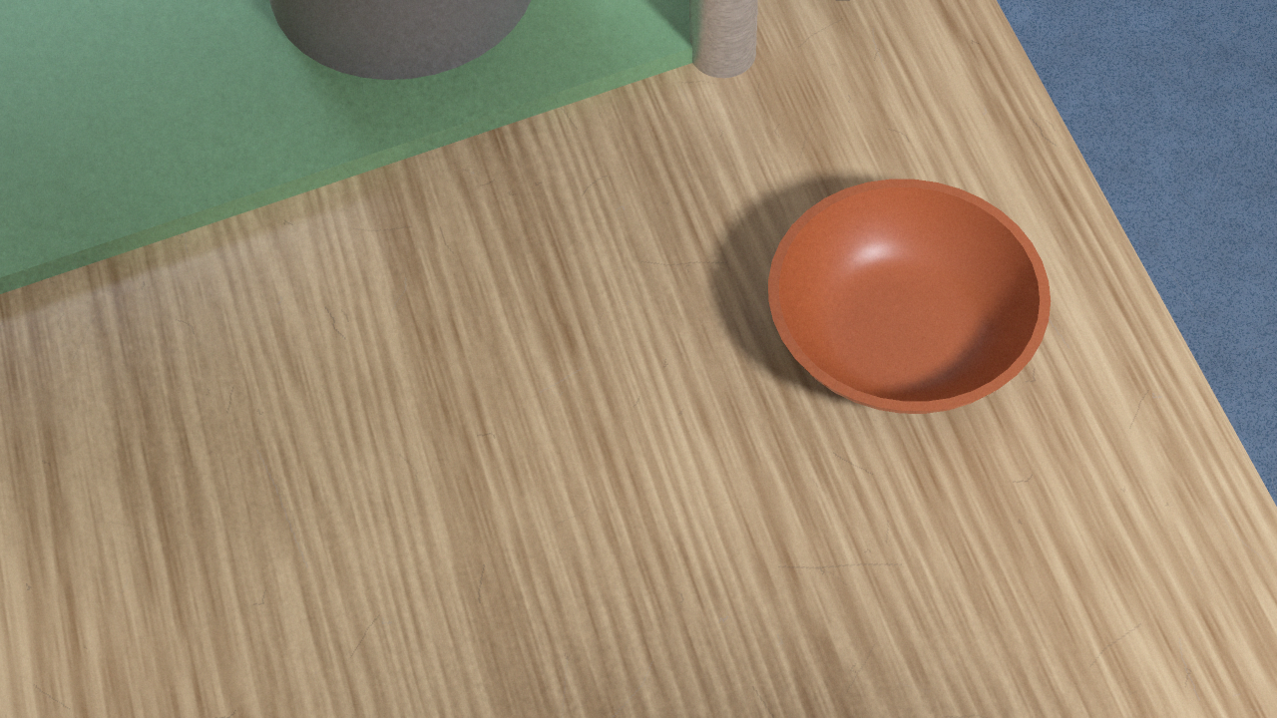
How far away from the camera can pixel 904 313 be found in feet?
1.847

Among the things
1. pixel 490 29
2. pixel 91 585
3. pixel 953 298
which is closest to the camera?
pixel 91 585

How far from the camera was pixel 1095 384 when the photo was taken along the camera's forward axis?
55.3 centimetres

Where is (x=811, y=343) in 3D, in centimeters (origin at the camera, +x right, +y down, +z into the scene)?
(4.8, -0.4, 55.2)

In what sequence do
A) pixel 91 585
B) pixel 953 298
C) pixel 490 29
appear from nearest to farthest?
1. pixel 91 585
2. pixel 953 298
3. pixel 490 29

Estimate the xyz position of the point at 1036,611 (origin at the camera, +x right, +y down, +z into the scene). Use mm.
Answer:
(104, 66, 517)

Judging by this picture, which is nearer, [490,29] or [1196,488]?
[1196,488]

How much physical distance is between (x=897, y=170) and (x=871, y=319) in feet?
0.190

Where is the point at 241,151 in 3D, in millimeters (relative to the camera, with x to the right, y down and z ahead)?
(-120, -63, 597)

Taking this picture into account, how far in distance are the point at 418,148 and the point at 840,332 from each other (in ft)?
0.469

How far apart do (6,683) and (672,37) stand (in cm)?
27.5

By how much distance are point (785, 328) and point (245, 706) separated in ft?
0.573

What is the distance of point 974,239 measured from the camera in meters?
0.563

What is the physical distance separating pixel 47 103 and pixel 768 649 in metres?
0.283

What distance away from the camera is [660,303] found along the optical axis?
0.572 meters

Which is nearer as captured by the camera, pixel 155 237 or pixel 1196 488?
pixel 1196 488

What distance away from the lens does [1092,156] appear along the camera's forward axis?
5.664 ft

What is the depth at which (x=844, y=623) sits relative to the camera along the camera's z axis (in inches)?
20.33

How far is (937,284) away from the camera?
568 mm

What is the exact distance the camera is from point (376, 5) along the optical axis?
1.911 feet

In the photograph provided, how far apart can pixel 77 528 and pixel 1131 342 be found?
0.980ft

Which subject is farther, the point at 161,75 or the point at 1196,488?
the point at 161,75

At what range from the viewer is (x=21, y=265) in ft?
1.892
